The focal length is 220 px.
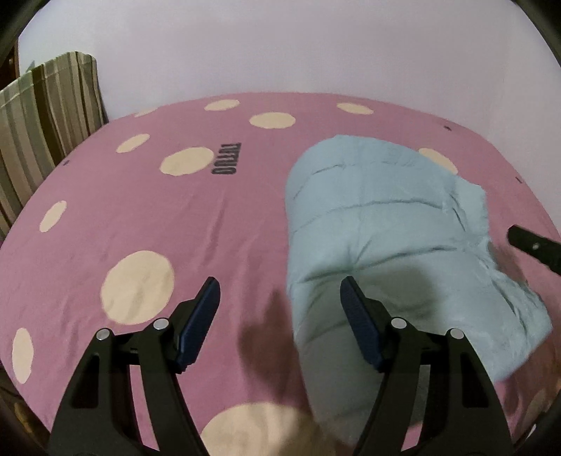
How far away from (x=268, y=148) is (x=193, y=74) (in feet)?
1.836

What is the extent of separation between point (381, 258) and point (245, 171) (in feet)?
0.819

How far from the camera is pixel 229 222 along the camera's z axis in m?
0.254

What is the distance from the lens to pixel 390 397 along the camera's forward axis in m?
0.039

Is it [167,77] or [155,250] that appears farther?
[167,77]

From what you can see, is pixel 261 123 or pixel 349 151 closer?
pixel 349 151

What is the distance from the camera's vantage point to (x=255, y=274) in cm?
20.8

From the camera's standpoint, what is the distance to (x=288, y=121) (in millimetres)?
452

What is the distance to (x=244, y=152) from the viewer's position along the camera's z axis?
363mm

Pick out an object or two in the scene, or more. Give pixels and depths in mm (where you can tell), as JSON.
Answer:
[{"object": "pale blue quilted puffer jacket", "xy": [379, 218], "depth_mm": 157}, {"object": "striped brown-and-beige fabric", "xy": [42, 116]}]

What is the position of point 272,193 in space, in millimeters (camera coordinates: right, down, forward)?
(-9, -48, 291)

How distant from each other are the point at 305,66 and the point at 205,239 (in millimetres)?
670

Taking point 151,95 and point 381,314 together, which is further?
point 151,95

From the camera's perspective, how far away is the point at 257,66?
581 millimetres

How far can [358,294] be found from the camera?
9.4 centimetres

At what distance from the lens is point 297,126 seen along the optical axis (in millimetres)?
433

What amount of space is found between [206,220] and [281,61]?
25.03 inches

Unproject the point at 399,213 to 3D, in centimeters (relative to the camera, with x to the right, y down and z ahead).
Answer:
(9.8, -1.3, 15.8)
